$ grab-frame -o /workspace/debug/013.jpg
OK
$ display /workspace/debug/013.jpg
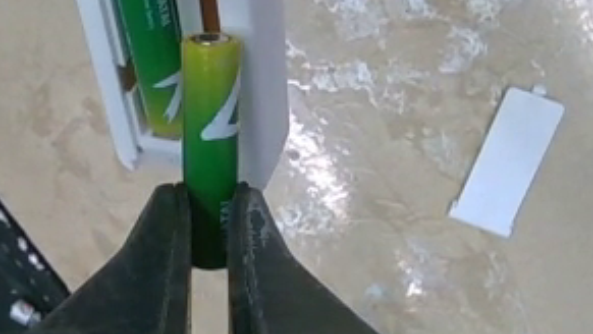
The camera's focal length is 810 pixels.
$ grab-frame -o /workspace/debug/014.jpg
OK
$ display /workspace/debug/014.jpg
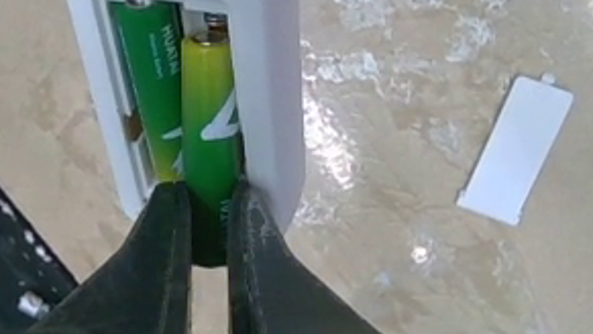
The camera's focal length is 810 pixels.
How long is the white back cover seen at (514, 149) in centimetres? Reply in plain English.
Somewhere around 6.2 centimeters.
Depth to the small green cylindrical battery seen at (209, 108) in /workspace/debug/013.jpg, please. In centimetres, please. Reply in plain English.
Maybe 13.3 centimeters.
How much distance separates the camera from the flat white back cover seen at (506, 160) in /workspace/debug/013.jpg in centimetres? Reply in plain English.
Maybe 33.0 centimeters.
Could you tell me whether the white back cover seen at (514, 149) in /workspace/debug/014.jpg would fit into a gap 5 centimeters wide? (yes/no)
Yes.
